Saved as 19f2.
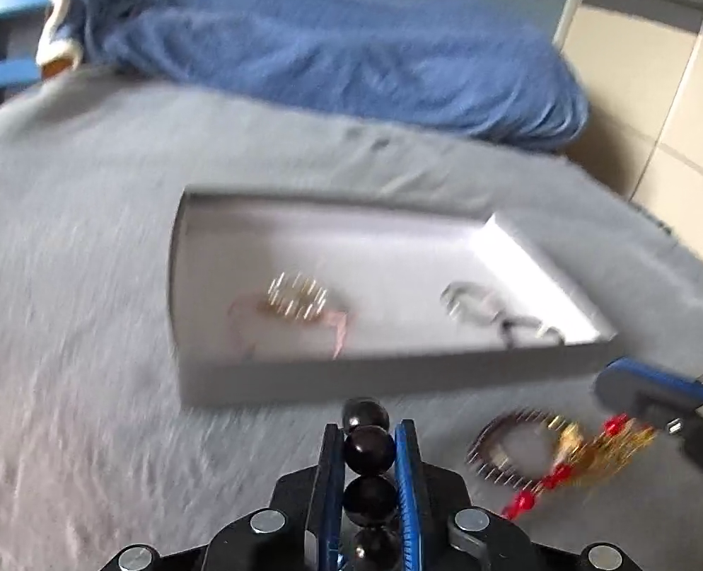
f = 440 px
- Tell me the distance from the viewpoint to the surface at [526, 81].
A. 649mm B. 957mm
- B.
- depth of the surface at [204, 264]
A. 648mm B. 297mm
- B.
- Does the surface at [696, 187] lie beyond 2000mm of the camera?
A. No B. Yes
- A.
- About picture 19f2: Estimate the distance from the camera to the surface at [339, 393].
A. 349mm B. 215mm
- B.
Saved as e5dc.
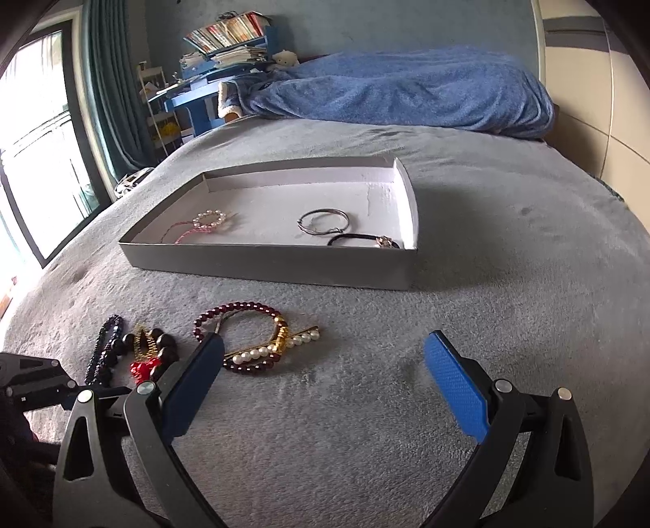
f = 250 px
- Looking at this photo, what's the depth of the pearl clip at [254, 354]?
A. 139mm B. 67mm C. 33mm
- A.
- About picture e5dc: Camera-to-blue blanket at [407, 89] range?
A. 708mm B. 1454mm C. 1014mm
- A.
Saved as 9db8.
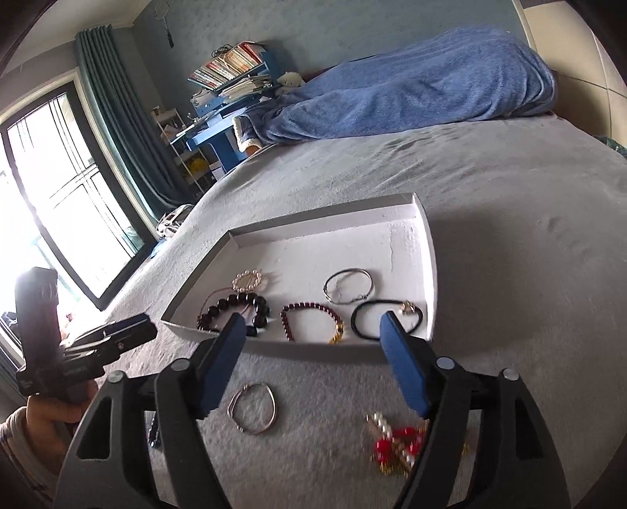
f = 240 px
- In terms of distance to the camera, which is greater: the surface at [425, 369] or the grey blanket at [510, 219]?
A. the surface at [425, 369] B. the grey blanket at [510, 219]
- B.
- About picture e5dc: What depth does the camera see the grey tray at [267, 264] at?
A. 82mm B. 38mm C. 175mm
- C.
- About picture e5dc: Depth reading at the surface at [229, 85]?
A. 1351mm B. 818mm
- B.
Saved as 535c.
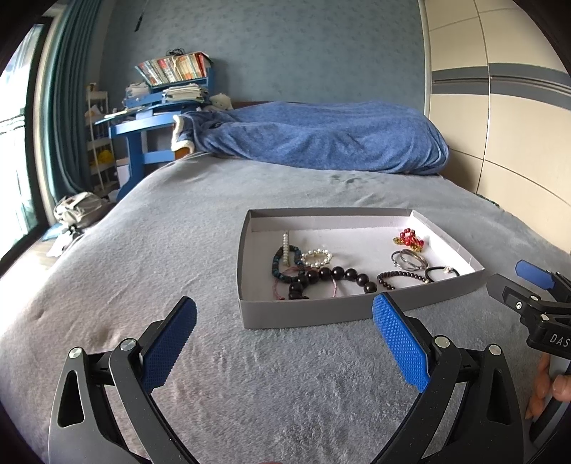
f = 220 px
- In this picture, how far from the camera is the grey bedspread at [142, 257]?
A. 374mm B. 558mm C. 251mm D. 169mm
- C.
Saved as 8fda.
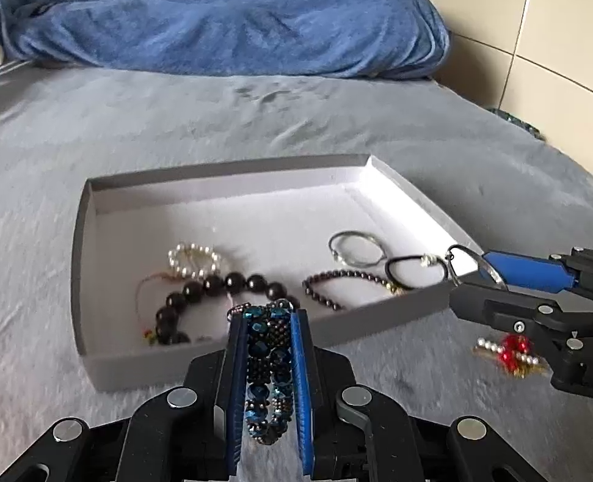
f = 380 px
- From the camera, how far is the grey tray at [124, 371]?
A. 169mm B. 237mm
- A.
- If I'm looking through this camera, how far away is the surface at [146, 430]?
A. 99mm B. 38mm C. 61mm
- C.
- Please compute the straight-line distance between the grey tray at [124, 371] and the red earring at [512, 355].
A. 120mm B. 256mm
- B.
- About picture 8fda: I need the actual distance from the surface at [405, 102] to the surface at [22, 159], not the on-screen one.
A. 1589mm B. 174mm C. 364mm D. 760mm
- D.
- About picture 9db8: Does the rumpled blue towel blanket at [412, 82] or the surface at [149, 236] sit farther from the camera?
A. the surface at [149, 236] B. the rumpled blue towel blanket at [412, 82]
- A.
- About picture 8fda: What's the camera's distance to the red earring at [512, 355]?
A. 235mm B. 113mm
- A.
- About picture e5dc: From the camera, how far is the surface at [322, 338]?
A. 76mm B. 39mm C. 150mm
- C.
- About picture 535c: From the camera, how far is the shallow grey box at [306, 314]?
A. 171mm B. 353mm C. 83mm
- A.
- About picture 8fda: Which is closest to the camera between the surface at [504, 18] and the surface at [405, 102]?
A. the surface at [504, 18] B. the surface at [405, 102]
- B.
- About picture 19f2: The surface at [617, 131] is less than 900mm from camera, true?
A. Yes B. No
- B.
